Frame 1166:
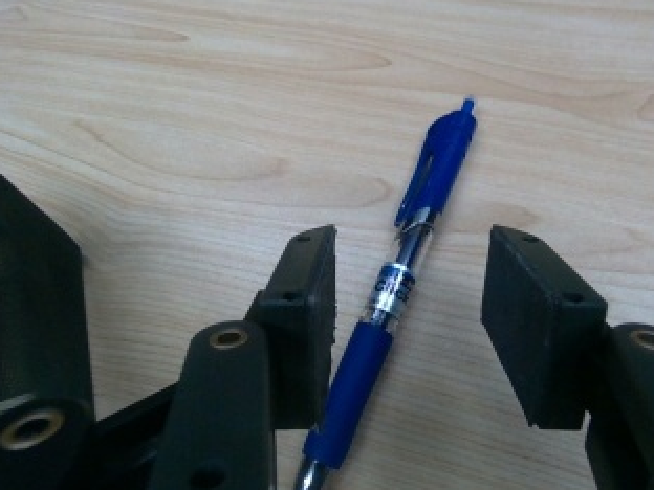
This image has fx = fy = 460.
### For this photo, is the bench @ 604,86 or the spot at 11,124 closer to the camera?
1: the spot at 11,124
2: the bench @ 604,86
2

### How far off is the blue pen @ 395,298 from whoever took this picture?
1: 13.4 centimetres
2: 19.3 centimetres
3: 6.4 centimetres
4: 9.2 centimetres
1

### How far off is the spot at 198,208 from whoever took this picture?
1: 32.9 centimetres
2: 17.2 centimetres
2

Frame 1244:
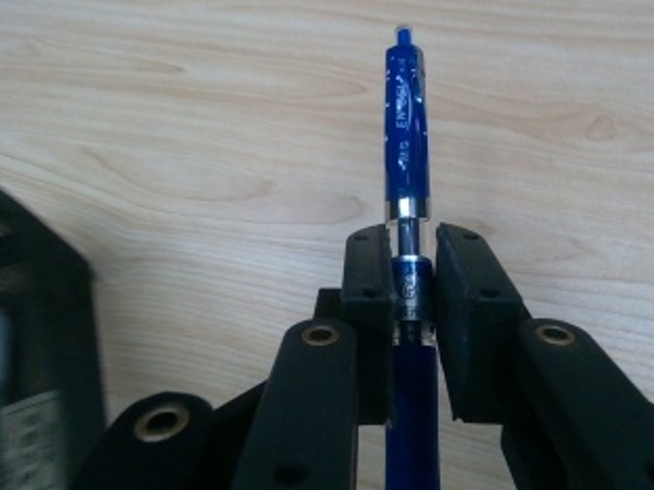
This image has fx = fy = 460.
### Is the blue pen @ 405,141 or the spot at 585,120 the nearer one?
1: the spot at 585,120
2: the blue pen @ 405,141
2

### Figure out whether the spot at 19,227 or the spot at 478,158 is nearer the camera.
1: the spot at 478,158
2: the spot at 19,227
2

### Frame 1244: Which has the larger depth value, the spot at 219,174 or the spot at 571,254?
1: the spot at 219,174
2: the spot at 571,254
1

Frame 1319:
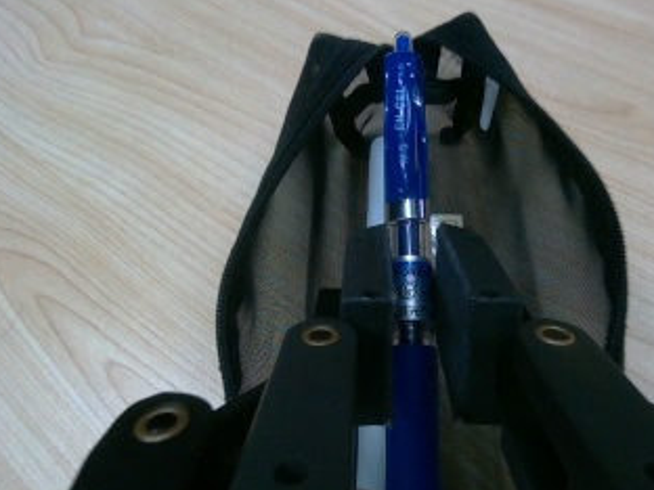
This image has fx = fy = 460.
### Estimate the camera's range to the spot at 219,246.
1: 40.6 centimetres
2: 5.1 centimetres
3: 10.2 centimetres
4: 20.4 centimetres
4

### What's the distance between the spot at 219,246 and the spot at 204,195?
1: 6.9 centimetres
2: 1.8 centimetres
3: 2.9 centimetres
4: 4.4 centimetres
3

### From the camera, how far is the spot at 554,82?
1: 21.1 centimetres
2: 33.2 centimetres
1

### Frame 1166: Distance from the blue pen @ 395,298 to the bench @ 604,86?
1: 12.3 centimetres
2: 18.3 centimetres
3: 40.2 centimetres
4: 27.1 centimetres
1

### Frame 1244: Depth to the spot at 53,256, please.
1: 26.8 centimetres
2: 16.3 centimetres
2

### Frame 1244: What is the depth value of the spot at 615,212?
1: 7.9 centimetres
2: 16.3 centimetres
2

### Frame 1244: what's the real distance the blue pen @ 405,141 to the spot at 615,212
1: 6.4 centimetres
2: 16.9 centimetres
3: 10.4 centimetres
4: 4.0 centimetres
3

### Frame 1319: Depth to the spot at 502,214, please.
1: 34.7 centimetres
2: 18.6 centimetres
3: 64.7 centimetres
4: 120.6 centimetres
2

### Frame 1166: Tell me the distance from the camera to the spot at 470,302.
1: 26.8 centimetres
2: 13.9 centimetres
2

